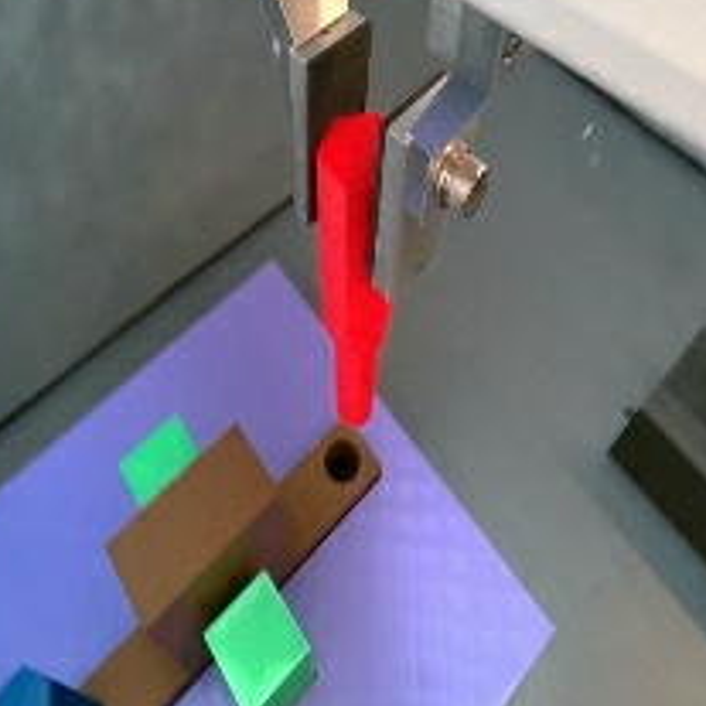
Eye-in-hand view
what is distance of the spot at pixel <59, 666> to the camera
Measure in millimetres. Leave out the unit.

249

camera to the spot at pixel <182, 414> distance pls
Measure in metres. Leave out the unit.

0.305

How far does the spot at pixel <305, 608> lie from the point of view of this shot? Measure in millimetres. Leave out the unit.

264

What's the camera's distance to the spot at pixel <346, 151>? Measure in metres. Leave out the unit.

0.134

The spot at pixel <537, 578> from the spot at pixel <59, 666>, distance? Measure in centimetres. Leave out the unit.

26.3

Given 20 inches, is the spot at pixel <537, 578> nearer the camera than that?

Yes

